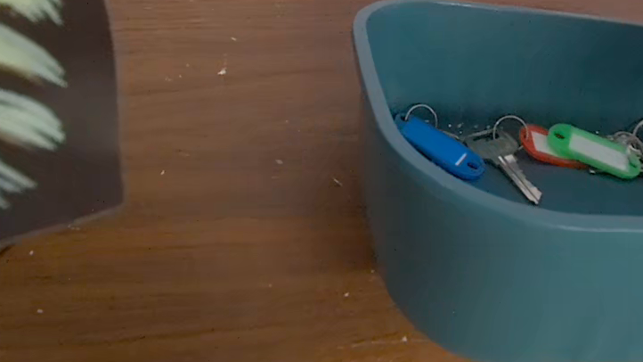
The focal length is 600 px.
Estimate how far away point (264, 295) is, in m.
0.247
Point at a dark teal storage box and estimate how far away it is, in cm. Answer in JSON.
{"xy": [581, 281], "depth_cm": 16.5}
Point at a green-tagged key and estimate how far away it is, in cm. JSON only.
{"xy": [574, 143], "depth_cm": 29.3}
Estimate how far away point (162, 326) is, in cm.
23.1
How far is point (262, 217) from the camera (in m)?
0.263
